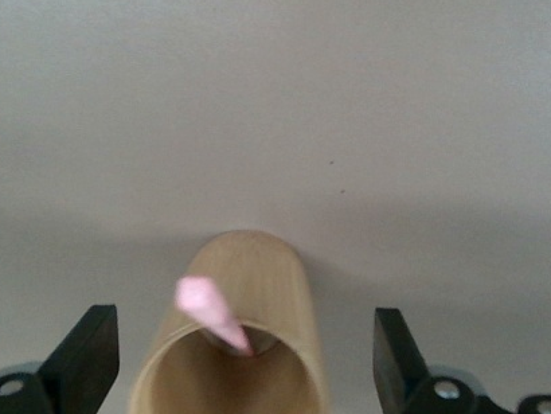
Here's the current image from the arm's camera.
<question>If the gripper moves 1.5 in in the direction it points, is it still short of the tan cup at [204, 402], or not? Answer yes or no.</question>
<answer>Yes.</answer>
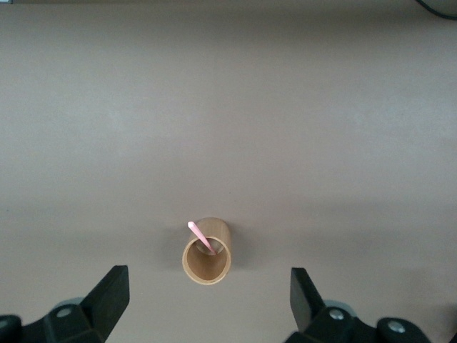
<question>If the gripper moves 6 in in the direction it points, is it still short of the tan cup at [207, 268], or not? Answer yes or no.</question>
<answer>Yes.</answer>
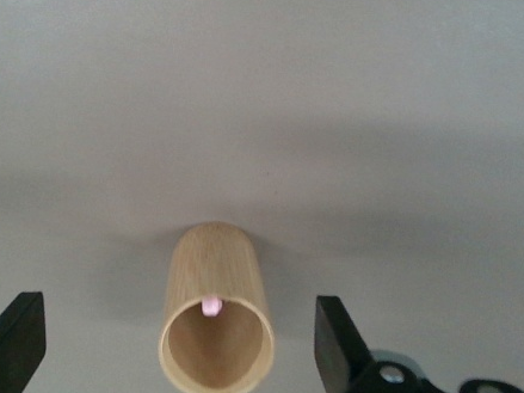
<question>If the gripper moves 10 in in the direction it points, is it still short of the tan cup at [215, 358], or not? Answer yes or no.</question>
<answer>No.</answer>
